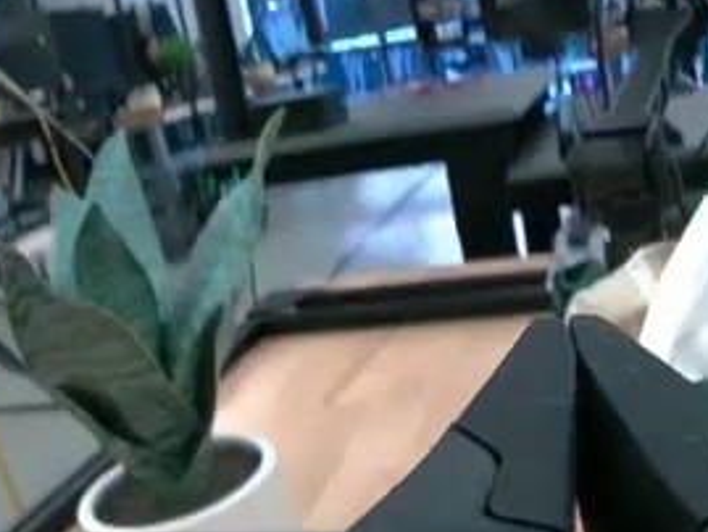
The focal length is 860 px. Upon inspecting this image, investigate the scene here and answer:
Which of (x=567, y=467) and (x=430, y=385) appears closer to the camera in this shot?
(x=567, y=467)

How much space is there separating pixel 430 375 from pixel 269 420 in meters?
0.127

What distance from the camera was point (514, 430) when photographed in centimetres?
7.3

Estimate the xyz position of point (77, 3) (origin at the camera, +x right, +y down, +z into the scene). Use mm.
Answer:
(-1538, -1483, 4958)

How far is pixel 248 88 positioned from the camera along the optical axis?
125.1cm

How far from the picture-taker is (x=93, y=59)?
15.915ft

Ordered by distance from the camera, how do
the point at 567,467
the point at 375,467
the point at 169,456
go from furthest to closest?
the point at 375,467
the point at 169,456
the point at 567,467

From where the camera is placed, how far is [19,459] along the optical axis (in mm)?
2870

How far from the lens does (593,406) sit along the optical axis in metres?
0.083

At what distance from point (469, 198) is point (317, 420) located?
53.8cm

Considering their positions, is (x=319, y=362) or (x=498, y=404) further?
(x=319, y=362)

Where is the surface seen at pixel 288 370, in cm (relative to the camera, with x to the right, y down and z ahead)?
(-5.3, 8.8, 75.5)

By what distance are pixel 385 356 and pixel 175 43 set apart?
15.538 ft

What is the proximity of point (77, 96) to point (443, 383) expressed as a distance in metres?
4.493

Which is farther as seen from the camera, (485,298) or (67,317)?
(485,298)

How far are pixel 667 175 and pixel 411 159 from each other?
1.517ft

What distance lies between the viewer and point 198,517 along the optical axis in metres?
0.405

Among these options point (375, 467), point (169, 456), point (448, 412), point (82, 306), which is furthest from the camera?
point (448, 412)

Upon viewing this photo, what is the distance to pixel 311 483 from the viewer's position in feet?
1.848

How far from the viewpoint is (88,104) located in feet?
15.676

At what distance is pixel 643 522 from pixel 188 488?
0.382 meters

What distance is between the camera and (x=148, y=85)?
5.076 meters

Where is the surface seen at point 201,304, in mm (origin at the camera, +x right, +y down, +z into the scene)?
(-68, 17, 410)
